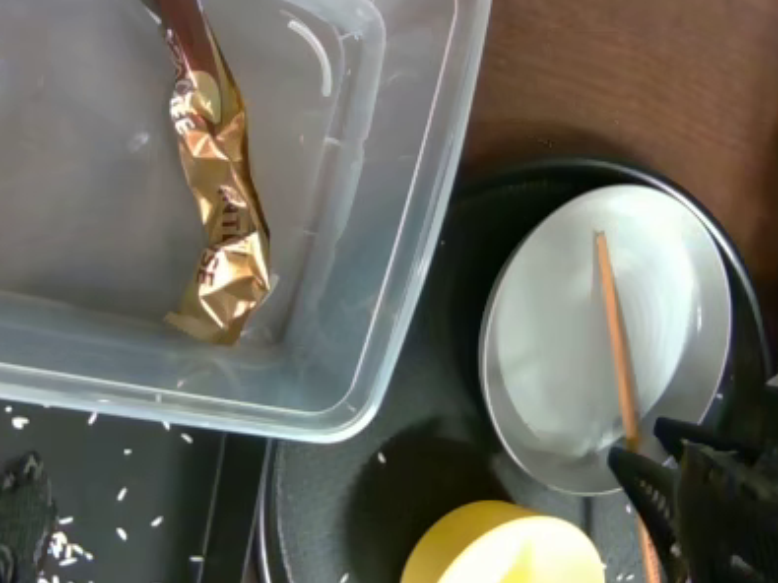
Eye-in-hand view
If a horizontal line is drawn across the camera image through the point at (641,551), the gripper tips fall above it.
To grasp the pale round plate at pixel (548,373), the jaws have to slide right.
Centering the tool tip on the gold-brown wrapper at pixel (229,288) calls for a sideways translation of 2 in left.
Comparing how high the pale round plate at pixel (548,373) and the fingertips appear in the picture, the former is higher.
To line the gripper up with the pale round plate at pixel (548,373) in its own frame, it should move 4 in right and 6 in down.
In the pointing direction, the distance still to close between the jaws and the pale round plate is 10 in.
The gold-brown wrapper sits 11 in from the camera.
